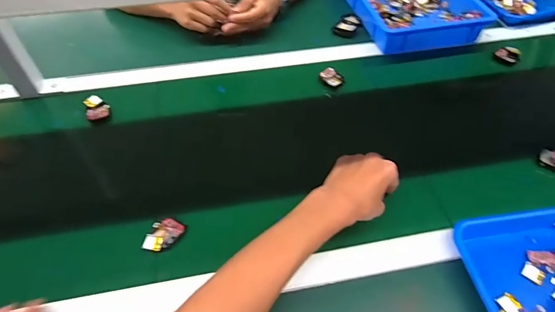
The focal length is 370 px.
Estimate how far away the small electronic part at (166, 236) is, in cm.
50.0
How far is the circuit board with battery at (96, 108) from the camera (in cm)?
65.6
